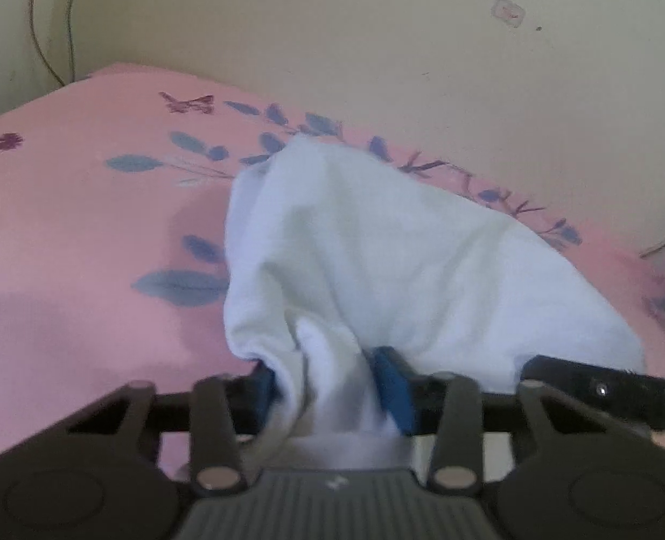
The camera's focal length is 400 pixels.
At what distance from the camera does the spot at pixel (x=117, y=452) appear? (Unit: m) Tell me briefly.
About 0.062 meters from the camera.

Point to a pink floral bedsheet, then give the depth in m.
(x=47, y=239), 0.173 meters

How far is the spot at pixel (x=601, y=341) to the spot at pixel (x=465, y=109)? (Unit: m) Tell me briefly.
Somewhere around 0.352 meters.

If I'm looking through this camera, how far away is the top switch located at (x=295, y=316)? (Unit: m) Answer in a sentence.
I don't see any top switch in this image.

